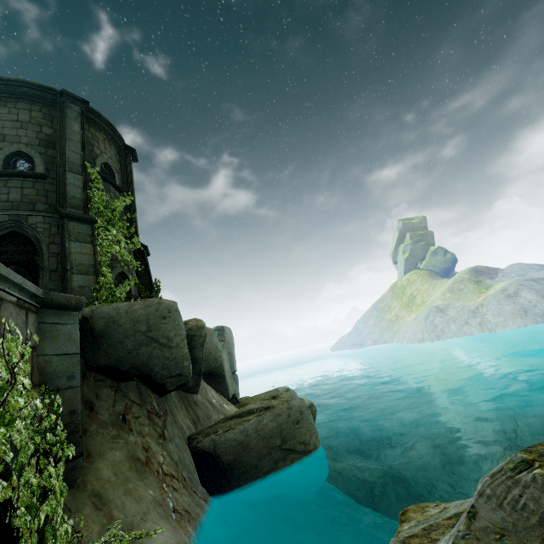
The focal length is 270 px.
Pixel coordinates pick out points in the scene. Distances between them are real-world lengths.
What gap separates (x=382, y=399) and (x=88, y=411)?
1191 inches

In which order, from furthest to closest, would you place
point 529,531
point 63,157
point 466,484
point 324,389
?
point 324,389 → point 466,484 → point 63,157 → point 529,531

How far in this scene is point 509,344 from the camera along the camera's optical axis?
24.2 meters

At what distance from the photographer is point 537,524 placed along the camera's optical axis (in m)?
1.39

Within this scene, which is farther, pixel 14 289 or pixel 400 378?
pixel 400 378

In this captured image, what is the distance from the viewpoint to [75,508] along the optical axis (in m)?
4.62

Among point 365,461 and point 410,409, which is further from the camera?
point 410,409

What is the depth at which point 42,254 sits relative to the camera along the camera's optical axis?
8.73 m

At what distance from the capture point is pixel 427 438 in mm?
21766

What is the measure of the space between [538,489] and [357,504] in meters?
11.2

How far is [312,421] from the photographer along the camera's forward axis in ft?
28.1

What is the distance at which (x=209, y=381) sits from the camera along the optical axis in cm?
1380

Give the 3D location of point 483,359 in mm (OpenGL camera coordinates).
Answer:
(19329, -8051, -24891)

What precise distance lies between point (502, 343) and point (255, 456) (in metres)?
28.1

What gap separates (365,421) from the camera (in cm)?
2678

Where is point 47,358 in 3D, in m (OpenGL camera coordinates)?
(-4.10, -1.57, -4.96)

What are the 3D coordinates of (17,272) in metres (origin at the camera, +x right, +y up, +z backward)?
(-12.08, -0.02, -12.91)

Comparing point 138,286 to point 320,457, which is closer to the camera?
point 320,457

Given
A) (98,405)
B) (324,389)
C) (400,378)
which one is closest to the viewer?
(98,405)

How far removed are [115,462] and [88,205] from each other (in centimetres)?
880

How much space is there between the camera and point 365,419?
1062 inches

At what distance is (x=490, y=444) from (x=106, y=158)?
28.2 meters

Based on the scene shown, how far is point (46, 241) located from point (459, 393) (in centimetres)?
2943
